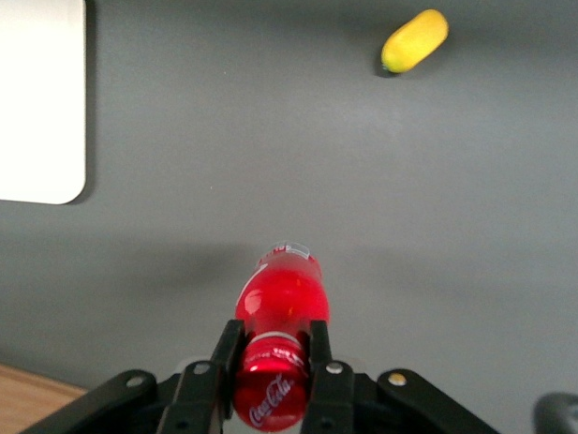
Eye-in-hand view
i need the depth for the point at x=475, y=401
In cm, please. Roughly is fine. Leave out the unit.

55

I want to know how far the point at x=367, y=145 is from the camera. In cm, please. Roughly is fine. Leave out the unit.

47

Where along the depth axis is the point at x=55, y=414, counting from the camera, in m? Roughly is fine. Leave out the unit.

0.09

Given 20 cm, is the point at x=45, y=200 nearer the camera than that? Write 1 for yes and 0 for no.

0

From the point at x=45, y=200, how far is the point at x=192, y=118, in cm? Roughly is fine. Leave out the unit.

21

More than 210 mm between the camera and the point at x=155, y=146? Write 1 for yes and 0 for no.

1

